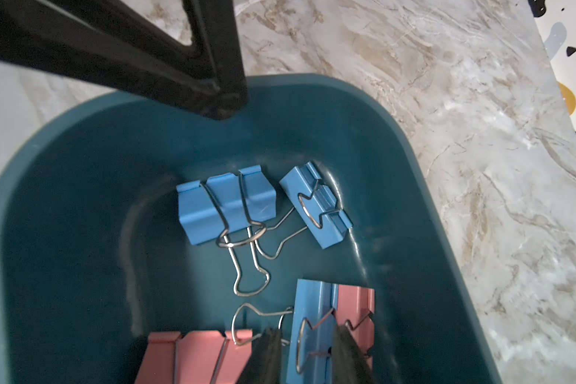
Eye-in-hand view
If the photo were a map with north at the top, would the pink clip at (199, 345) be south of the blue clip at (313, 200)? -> yes
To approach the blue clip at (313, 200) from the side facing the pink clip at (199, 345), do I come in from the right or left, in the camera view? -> left
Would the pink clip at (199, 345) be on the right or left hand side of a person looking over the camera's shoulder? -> left
